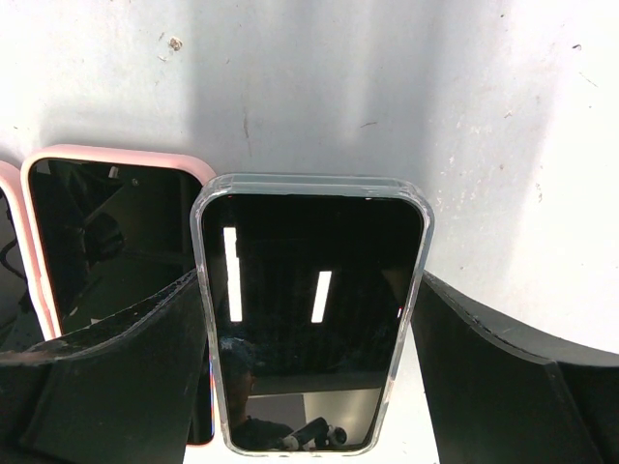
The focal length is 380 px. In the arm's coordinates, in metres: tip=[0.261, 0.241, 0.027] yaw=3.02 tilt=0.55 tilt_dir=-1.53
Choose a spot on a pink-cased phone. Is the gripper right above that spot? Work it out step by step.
Pink-cased phone: pixel (106, 242)
Going straight down, the gripper lands at: (315, 259)
Offset right in the image ~ -0.089 m
Offset up in the image ~ 0.009 m
Image right, in the arm's axes = (cos(yaw), sin(yaw)) = (cos(3.02), sin(3.02)) = (-0.993, 0.121)
Image up, in the arm's axes = (-sin(yaw), cos(yaw)) = (-0.121, -0.993)
Move = offset right * image right + offset up * image up = -0.089 * (-0.993, 0.121) + 0.009 * (-0.121, -0.993) = (0.087, -0.020) m
Target = tip + move = (0.261, 0.241) + (0.087, -0.020) = (0.348, 0.221) m
Length of the move = sqrt(0.087**2 + (-0.020)**2) = 0.089 m
Lined up (within 0.02 m)? 0.089 >= 0.02, so no
